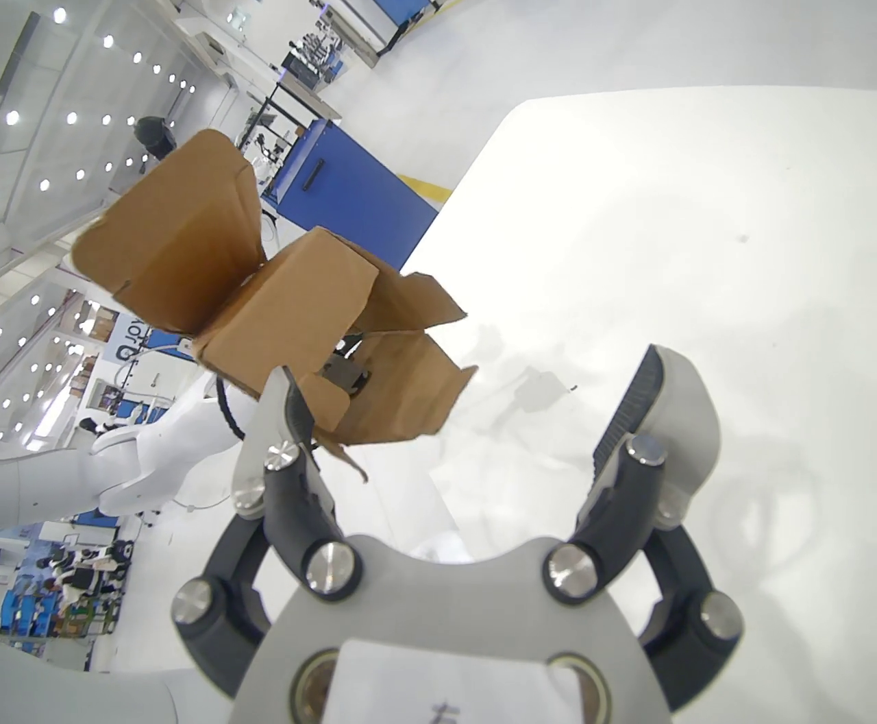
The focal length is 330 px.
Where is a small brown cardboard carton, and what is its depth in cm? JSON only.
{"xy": [175, 249], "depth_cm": 13.0}
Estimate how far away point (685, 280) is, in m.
0.319
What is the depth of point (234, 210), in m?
0.147
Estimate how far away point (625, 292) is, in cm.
35.5
